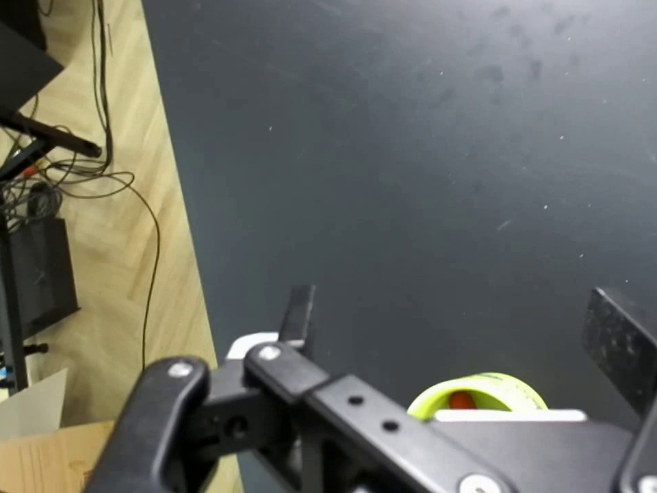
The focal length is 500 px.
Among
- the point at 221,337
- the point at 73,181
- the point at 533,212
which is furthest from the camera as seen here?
the point at 73,181

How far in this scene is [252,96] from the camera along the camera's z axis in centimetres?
54.3

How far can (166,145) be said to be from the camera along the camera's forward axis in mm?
1708

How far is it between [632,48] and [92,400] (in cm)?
176.7

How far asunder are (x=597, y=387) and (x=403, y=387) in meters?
0.15

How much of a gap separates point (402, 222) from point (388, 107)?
0.11 meters

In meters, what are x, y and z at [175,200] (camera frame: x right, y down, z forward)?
(-0.485, -0.147, 1.639)

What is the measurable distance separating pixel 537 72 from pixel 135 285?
59.73 inches

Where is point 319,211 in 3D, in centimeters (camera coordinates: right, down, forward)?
(-0.8, -3.3, 47.9)

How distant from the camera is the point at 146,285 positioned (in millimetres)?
1640

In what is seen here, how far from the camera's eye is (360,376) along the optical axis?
0.43 metres

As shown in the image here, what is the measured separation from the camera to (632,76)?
14.24 inches

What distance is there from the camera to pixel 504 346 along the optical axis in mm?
377

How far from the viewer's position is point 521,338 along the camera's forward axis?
37.3 cm

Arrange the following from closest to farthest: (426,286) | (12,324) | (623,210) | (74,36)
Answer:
(623,210)
(426,286)
(12,324)
(74,36)

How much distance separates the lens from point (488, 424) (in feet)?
0.30

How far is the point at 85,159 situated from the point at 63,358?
27.98 inches

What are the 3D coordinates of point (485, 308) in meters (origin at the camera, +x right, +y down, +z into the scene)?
(0.124, 0.049, 0.389)

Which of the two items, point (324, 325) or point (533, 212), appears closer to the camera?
point (533, 212)

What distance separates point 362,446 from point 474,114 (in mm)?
386

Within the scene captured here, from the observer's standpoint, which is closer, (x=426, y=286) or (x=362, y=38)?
(x=426, y=286)

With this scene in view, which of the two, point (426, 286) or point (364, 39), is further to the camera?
point (364, 39)

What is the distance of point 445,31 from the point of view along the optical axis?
0.44 m
